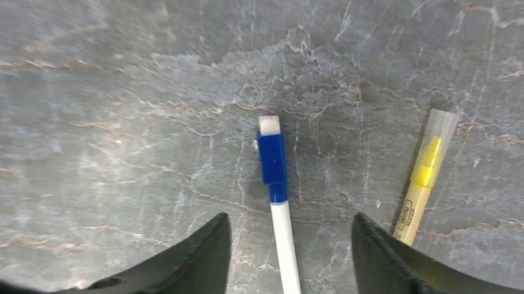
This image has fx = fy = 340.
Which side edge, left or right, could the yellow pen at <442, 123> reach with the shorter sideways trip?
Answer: right
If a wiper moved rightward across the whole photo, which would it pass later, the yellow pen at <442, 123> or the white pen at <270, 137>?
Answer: the yellow pen
